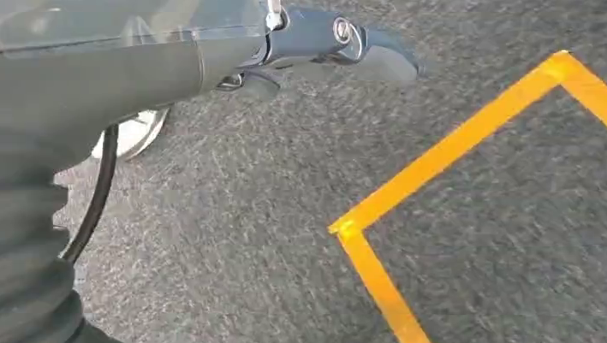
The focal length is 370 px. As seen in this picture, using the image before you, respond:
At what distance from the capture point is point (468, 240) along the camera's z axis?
0.573 metres

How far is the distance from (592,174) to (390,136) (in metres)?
0.320

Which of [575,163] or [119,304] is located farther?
[119,304]

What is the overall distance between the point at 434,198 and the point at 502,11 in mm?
370

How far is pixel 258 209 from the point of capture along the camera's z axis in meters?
0.757

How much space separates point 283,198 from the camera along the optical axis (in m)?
0.739

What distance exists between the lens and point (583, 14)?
0.579 meters

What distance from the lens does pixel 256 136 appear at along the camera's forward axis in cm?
80.8

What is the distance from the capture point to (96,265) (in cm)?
90.9

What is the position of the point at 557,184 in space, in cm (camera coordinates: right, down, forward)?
(39.1, 2.0, 53.7)

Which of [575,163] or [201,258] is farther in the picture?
[201,258]

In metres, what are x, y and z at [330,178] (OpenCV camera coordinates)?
(0.052, 0.013, 0.706)

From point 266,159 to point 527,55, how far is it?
0.527 m

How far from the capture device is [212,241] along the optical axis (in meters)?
0.785

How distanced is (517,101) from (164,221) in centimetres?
76.0

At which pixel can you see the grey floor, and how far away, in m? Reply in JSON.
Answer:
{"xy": [258, 240], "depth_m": 0.739}

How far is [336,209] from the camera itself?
686 millimetres
